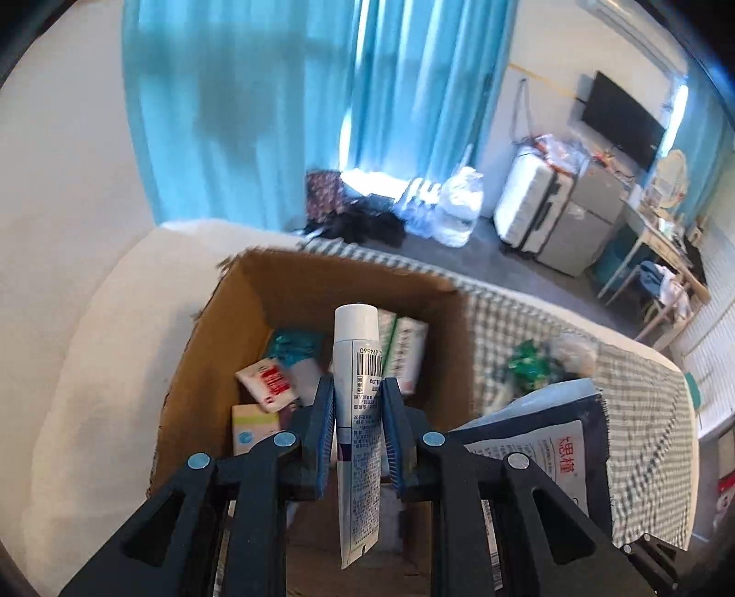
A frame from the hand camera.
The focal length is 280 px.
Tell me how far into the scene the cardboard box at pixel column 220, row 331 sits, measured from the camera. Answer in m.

0.238 m.

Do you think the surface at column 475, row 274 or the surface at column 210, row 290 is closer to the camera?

The surface at column 210, row 290.

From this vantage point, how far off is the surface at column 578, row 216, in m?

1.225 m.

